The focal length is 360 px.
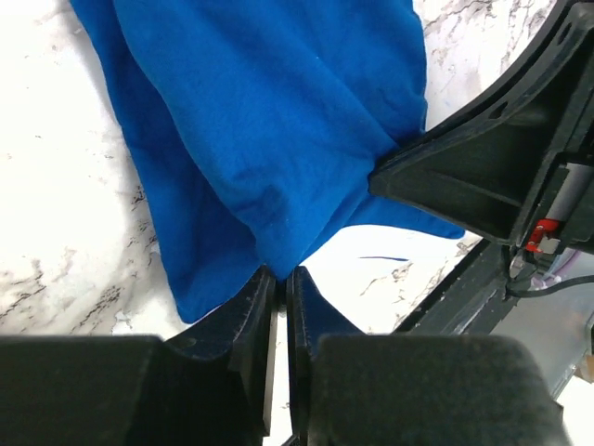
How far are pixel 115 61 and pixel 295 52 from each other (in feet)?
0.236

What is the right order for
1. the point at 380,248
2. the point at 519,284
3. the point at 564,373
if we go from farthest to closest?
the point at 564,373
the point at 519,284
the point at 380,248

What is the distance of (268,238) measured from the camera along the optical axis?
0.486 feet

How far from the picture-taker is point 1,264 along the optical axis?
0.127 m

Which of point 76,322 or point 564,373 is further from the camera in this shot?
point 564,373

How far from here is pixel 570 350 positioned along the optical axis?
2.225ft

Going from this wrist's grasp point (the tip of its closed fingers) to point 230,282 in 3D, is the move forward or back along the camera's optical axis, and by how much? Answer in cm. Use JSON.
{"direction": "forward", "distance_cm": 2.3}

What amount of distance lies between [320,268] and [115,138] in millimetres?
133

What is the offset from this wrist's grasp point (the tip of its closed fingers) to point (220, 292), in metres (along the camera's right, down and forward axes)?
(-0.031, 0.012, 0.025)

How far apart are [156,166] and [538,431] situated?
144 millimetres

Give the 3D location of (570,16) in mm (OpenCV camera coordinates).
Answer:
(99, -77, 132)

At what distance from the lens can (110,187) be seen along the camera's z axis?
14.0 cm

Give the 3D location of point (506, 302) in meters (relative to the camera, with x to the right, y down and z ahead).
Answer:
(0.235, 0.085, 0.412)

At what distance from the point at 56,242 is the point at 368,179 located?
150mm

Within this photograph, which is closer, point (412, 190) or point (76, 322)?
point (76, 322)

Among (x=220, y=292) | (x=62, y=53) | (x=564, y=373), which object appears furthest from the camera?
(x=564, y=373)

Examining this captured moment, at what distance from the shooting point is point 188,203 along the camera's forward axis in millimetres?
156

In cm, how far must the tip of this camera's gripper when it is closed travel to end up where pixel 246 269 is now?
2.8

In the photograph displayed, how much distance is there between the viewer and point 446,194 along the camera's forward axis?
18.8 centimetres

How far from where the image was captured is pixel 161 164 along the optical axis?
0.146m

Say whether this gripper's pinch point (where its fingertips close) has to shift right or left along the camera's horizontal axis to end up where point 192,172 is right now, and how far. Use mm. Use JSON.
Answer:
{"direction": "left", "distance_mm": 39}

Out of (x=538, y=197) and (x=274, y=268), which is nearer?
(x=274, y=268)

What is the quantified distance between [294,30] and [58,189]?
0.115m

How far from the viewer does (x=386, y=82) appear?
18.6 centimetres

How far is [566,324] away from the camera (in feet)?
1.988

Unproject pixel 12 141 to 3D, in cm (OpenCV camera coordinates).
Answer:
(-9.5, -2.8, 11.8)

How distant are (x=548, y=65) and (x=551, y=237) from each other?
74 millimetres
